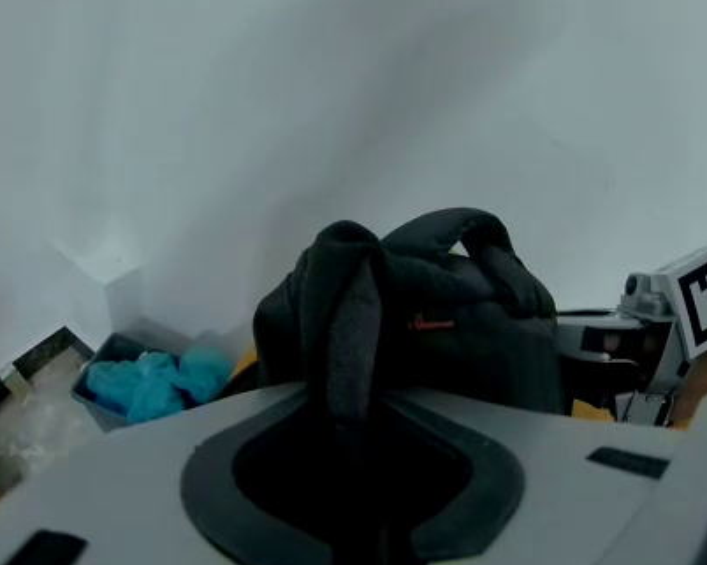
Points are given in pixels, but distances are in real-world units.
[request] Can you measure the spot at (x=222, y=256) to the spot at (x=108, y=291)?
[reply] approximately 30.1 centimeters
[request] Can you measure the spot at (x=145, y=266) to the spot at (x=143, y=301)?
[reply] approximately 10.1 centimeters
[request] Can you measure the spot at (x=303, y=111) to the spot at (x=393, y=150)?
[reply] approximately 15.1 centimeters
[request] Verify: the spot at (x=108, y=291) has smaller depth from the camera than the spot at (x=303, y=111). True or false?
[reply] false
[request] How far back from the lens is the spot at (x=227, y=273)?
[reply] approximately 47.8 centimeters
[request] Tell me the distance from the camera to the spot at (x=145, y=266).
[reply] approximately 50.1 centimeters
